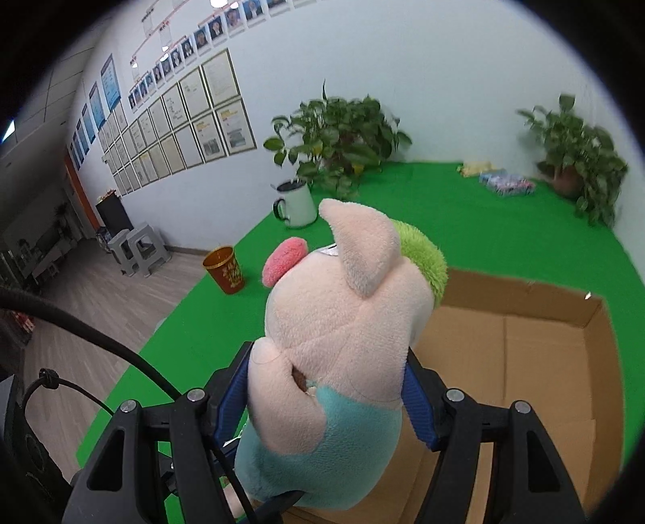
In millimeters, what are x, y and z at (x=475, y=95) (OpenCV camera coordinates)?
(513, -617, 567)

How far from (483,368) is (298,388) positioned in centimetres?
26.1

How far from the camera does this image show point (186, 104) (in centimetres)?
95.7

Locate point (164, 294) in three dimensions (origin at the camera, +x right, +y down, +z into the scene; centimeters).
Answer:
(-122.4, 13.9, 160.2)

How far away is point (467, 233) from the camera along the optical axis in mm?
451

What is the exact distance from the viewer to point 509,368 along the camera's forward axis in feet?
0.75

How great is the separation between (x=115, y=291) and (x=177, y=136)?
174.7 centimetres

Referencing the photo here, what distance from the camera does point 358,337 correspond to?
3.53 inches

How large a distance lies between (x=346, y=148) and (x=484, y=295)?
58.2cm

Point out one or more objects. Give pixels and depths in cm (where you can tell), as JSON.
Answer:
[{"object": "white mug", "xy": [296, 204], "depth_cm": 55.1}, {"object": "box", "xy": [544, 363]}, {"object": "green mat", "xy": [403, 202], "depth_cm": 59.8}, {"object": "orange-red cup", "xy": [226, 274], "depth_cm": 42.2}]

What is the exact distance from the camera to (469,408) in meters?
0.06

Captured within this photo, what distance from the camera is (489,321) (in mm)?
286

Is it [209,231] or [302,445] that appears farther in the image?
[209,231]

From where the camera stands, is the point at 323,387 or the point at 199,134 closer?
the point at 323,387

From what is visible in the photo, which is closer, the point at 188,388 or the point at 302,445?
the point at 302,445

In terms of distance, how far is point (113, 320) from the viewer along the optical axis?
149.6 cm

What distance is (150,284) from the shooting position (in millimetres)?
1764

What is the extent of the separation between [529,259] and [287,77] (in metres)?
1.02
